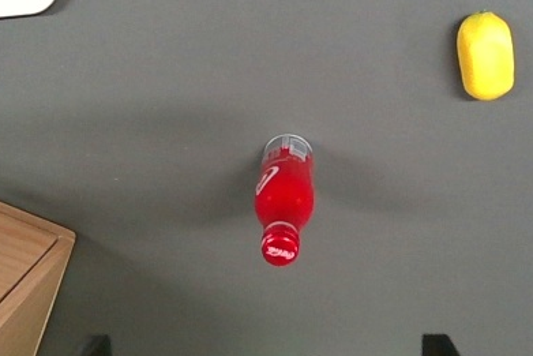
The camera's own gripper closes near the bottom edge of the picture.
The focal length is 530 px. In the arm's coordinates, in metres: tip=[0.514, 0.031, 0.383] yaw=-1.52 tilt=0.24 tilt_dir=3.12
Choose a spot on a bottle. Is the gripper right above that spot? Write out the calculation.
Bottle: at (285, 191)
Going straight down, the gripper lands at: (292, 74)
Error right in the picture ≈ -0.005 m
Error up in the picture ≈ -0.073 m
Picture right, in the arm's axes = (cos(yaw), sin(yaw)) = (cos(-1.52), sin(-1.52)) = (0.051, -0.999)
Picture up, in the arm's axes = (-sin(yaw), cos(yaw)) = (0.999, 0.051)
Move = error right × picture right + error up × picture up = -0.005 × (0.051, -0.999) + (-0.073) × (0.999, 0.051) = (-0.073, 0.001) m
Target = tip + move = (0.514, 0.031) + (-0.073, 0.001) = (0.441, 0.032) m
Length of the move = √((-0.073)² + 0.001²) = 0.073 m
Lined up (within 0.02 m)? 0.073 ≥ 0.02, so no
